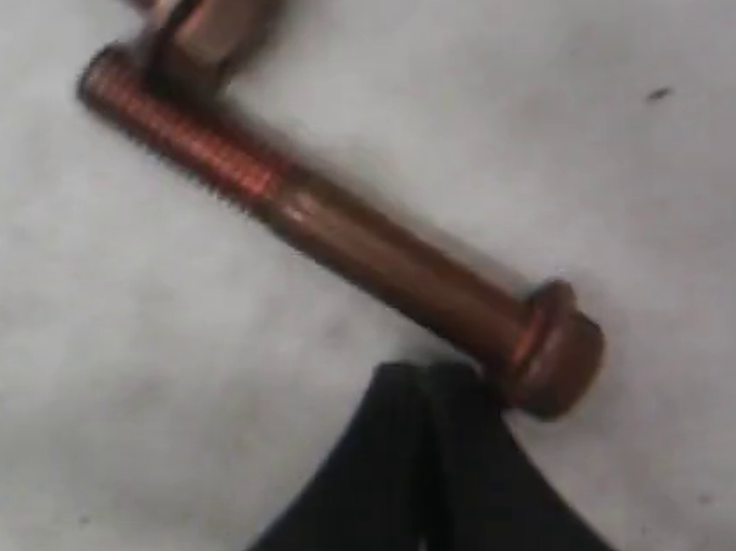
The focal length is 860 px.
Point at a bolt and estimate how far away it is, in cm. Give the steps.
Position in the image: (539, 347)
Opposite edges: (117, 48), (590, 380)
Apparent size = √((590 - 117)² + (380 - 48)²) = 578 px
Actual size ≈ 7.3 cm
Depth = focal length · actual size / apparent size = 860 · 7.3 / 578 = 10.9 cm
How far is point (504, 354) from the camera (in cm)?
11.1
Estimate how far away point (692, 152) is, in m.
0.117
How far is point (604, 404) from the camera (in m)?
0.128
